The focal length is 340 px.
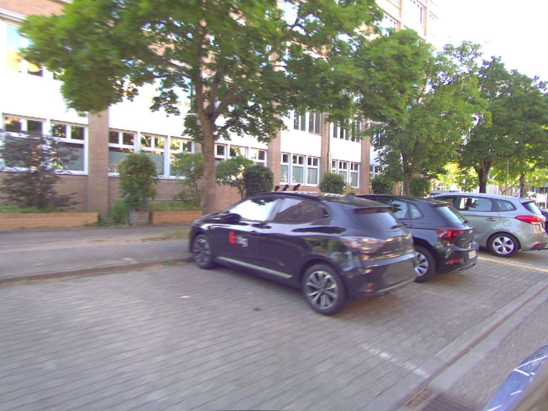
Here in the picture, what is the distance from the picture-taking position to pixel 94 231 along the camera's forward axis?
9.48 metres

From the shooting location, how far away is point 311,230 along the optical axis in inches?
175

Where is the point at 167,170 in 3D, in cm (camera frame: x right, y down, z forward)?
(-555, -179, 1748)

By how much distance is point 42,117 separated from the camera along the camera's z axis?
1354 cm

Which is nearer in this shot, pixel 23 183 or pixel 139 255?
pixel 139 255

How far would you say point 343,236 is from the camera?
13.4 feet

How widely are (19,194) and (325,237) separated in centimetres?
1120

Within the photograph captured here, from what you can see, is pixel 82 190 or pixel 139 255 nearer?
pixel 139 255

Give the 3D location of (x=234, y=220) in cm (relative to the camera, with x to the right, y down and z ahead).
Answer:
(-63, 23, 541)

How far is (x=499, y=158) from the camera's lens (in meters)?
26.0

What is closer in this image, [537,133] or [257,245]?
[257,245]

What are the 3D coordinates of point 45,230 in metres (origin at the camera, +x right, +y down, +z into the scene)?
(-6.46, 0.69, 9.21)

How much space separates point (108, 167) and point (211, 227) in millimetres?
11411

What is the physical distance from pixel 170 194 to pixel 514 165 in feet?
100

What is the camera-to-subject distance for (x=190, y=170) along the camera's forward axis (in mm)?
14956

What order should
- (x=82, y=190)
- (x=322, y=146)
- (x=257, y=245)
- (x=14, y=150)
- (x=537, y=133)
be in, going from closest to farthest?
1. (x=257, y=245)
2. (x=14, y=150)
3. (x=82, y=190)
4. (x=537, y=133)
5. (x=322, y=146)

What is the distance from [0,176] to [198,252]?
11.4 meters

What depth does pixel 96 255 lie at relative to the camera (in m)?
5.96

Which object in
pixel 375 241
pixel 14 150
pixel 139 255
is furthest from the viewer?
pixel 14 150

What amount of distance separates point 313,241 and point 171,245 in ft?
13.4

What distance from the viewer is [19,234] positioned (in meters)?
8.17

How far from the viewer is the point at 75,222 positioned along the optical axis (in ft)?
33.7

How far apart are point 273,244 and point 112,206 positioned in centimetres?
1019
